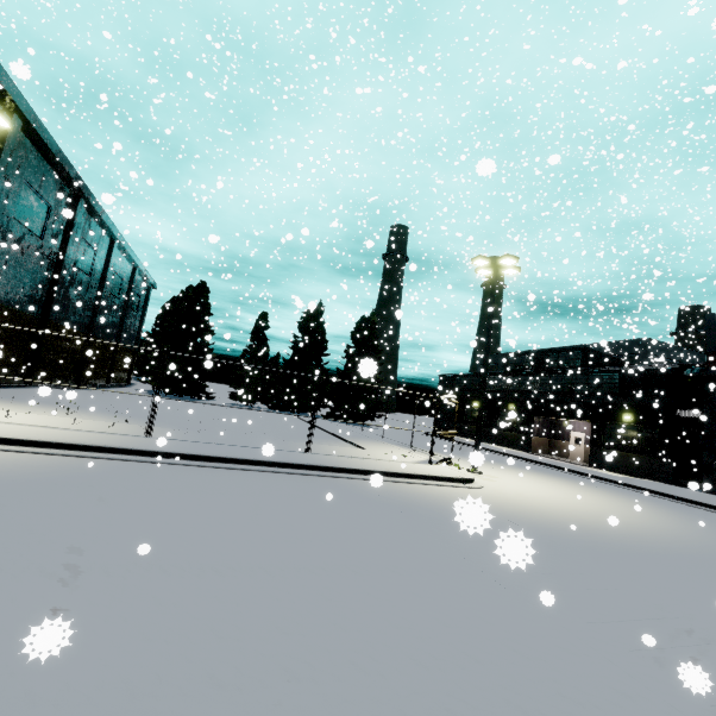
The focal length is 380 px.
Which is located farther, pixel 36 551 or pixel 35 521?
pixel 35 521

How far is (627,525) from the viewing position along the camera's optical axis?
1155 centimetres

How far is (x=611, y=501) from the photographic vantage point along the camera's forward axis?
1558 centimetres

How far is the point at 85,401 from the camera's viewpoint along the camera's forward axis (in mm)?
23416

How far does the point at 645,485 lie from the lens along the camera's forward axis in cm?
2076

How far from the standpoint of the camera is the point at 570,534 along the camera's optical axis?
951 centimetres

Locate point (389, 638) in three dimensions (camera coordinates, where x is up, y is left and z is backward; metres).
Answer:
(-3.04, -0.35, -4.17)

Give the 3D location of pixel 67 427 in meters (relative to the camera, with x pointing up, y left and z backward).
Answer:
(-2.31, 9.59, -12.70)

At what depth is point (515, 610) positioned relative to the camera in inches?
204

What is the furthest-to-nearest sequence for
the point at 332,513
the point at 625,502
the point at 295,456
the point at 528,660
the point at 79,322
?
the point at 79,322
the point at 625,502
the point at 295,456
the point at 332,513
the point at 528,660

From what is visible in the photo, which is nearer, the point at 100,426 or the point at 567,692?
the point at 567,692

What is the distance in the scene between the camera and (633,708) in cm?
363

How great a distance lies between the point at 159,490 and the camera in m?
8.23

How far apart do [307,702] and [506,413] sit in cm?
3987

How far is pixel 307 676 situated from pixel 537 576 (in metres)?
4.74

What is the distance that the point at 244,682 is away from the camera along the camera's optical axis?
10.7 feet

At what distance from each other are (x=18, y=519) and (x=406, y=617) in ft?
19.2

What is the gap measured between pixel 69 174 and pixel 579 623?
3572 centimetres

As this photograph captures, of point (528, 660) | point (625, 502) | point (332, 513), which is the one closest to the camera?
point (528, 660)

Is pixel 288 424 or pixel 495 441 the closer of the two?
pixel 288 424

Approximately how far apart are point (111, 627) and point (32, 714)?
1.01 metres

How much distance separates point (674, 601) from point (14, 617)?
356 inches

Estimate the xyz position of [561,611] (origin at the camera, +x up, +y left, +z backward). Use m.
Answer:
(-3.54, -2.85, -5.33)
